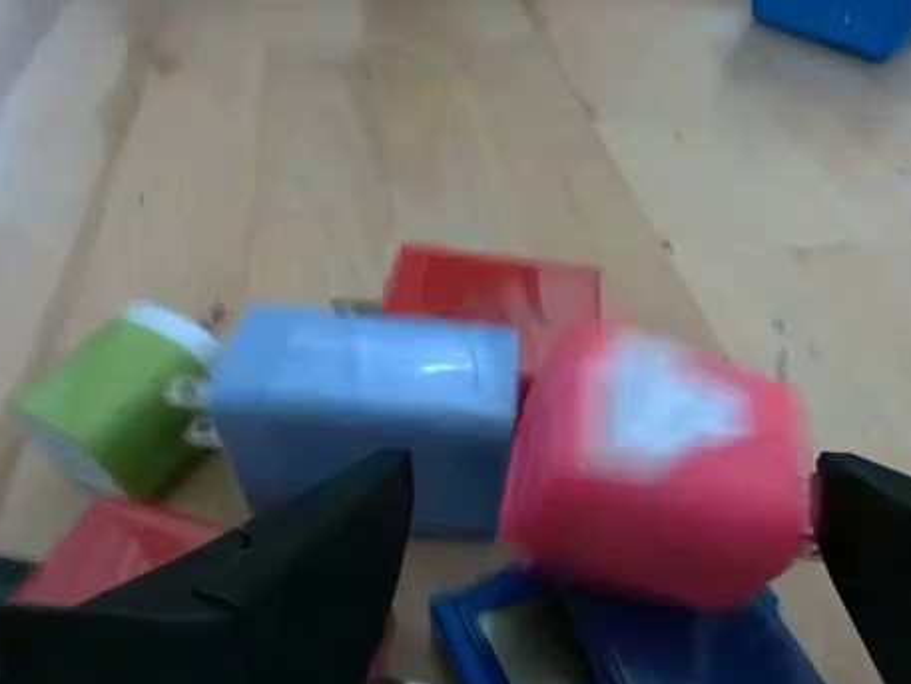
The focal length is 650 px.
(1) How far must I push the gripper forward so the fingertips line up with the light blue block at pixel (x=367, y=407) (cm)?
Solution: 1.1 centimetres.
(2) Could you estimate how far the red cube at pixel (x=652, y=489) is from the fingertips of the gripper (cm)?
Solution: 2.2 centimetres.
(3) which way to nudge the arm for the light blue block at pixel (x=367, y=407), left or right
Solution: Left.
